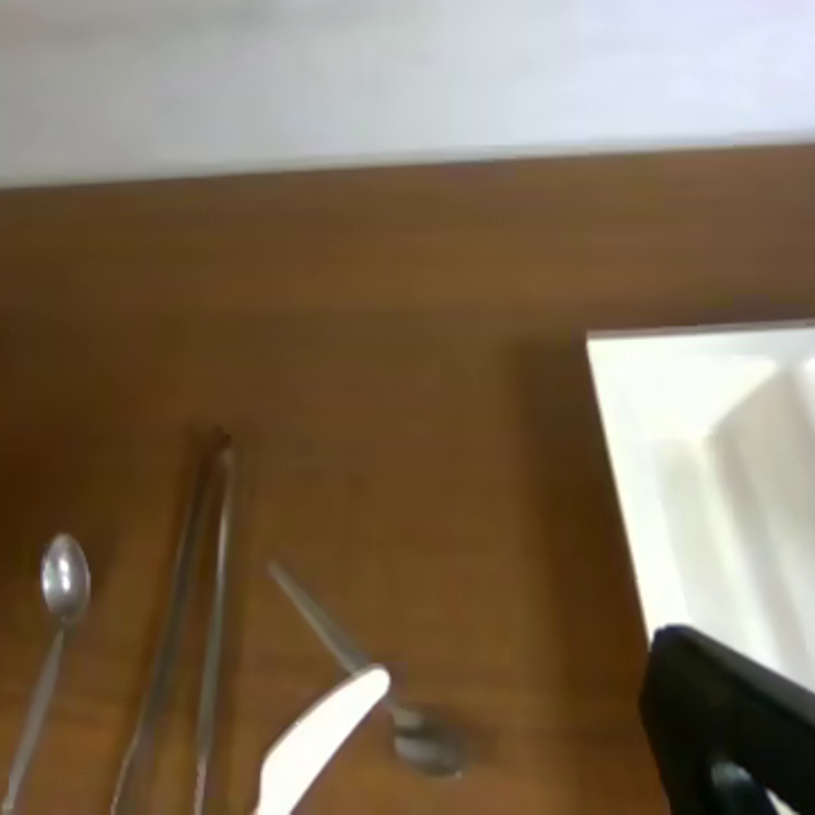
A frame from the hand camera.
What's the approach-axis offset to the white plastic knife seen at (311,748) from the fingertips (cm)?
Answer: 16.2 centimeters.
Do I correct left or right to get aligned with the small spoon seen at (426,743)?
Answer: Right.
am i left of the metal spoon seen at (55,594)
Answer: No.
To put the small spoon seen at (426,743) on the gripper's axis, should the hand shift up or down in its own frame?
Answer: Down.
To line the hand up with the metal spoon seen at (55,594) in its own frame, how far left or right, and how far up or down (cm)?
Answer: Left 13.0 centimeters and down 18.6 centimeters.
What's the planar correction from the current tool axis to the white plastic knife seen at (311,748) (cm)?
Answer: Right 0.5 centimeters and down 21.5 centimeters.
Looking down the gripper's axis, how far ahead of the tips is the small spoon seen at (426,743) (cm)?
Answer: 16.0 centimeters.
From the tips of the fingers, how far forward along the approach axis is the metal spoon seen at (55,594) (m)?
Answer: 0.235 meters.
